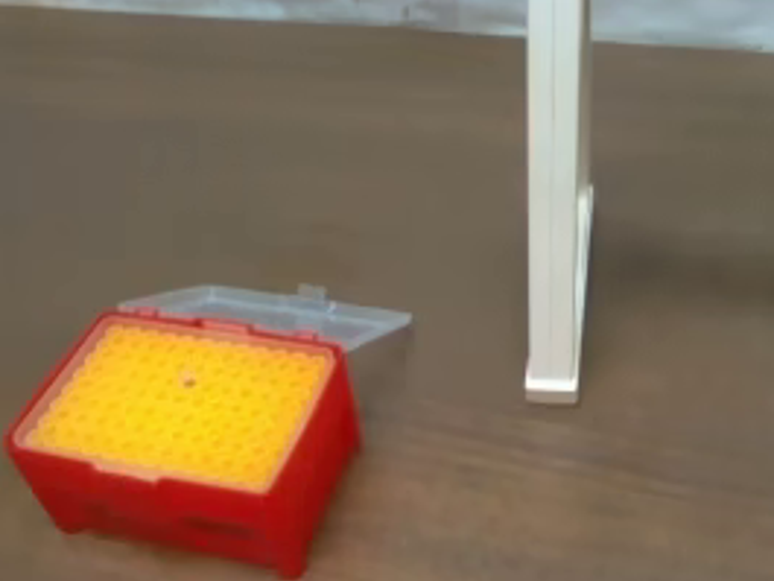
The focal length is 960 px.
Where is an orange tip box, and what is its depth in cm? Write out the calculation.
Position in the image: (185, 439)
Edge pixels: (36, 400), (345, 466)
Size in pixels = √((345 - 36)² + (466 - 400)²) = 316 px
Actual size ≈ 13.3 cm
Distance = focal length · actual size / size in pixels = 960 · 13.3 / 316 = 40.4 cm
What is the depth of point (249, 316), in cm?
50.9
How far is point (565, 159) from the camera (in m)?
0.405
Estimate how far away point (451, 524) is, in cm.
41.9
